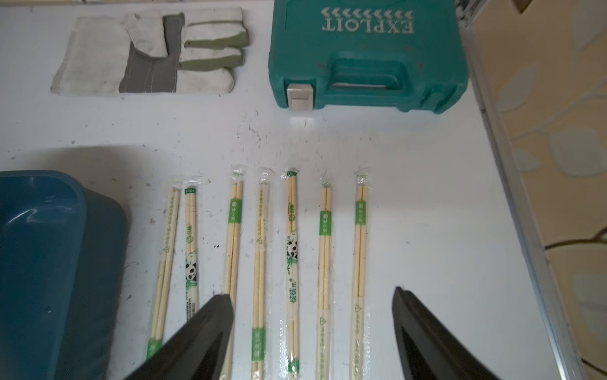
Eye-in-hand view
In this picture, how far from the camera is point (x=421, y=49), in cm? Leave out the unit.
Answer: 26.0
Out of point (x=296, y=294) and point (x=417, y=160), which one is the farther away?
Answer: point (x=417, y=160)
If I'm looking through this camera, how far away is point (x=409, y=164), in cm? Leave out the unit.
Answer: 27.9
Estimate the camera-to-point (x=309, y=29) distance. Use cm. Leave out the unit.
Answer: 26.0
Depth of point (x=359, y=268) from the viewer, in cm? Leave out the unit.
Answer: 24.3
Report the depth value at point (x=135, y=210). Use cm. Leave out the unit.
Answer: 25.0
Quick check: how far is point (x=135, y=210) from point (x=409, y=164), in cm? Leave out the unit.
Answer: 34.2
